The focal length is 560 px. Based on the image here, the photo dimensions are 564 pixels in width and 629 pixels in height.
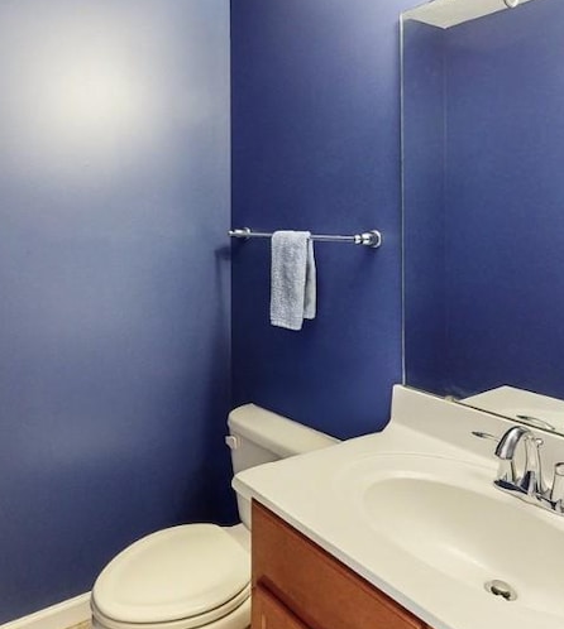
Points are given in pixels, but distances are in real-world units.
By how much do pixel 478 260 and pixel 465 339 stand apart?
199 mm

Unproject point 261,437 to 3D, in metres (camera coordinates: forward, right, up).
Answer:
(1.83, -0.07, -0.39)

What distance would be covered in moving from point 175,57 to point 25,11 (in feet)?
1.65

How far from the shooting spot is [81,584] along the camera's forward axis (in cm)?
197

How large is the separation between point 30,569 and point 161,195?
131cm

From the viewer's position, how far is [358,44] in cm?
152

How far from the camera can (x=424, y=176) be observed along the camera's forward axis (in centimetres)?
144

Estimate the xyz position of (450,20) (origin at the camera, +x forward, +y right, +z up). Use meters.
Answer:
(1.31, 0.41, 0.72)

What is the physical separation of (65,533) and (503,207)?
1.70m

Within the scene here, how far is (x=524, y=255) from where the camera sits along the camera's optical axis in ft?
4.13

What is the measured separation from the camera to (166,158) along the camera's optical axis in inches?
76.7

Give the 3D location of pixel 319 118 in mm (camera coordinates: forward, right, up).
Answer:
(1674, 116, 610)

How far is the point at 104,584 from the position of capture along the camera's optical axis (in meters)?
1.46

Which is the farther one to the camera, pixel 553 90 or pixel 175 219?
pixel 175 219

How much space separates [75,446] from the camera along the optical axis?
74.6 inches

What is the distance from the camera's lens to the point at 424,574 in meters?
0.89

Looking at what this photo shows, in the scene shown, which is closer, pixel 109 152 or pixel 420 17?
pixel 420 17

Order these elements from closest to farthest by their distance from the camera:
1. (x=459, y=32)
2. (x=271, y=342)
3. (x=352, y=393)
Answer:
1. (x=459, y=32)
2. (x=352, y=393)
3. (x=271, y=342)

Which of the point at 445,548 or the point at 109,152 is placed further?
the point at 109,152

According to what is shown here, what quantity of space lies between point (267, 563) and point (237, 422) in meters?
0.80

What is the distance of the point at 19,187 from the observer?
1.68 metres

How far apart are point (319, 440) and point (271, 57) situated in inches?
50.4

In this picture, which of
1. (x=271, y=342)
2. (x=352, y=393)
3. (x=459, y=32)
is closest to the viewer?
(x=459, y=32)
